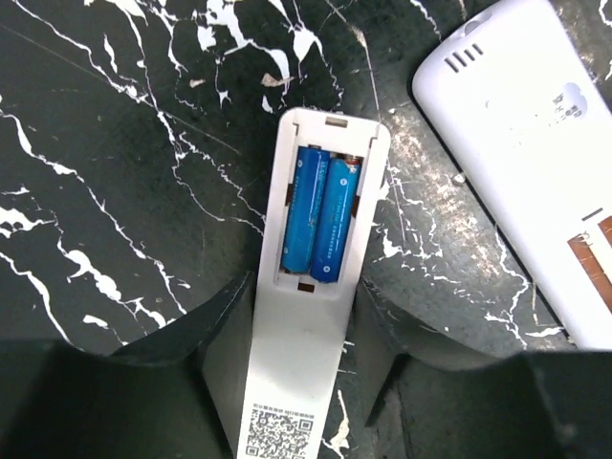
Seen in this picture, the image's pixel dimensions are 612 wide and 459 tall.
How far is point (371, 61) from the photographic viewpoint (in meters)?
0.128

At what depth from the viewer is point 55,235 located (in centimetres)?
15.6

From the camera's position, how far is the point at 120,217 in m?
0.151

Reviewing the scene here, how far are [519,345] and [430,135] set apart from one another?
0.097m

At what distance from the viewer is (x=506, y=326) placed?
15.4 cm

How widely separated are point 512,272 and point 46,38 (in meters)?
0.195

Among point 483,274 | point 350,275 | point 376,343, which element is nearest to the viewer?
point 376,343

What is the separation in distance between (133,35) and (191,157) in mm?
46

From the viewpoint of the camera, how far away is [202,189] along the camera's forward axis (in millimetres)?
145

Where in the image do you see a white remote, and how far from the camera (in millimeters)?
(296, 363), 138 millimeters

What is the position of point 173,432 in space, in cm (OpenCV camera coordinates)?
(-2.2, 3.3, 6.1)

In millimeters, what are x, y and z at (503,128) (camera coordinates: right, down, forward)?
(59, -32, 112)

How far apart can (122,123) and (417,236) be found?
0.120m

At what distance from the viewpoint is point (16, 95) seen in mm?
139

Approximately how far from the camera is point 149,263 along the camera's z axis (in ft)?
0.513

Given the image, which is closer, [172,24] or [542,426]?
[542,426]

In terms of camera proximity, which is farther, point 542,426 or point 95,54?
point 95,54

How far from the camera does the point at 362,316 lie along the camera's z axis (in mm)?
107
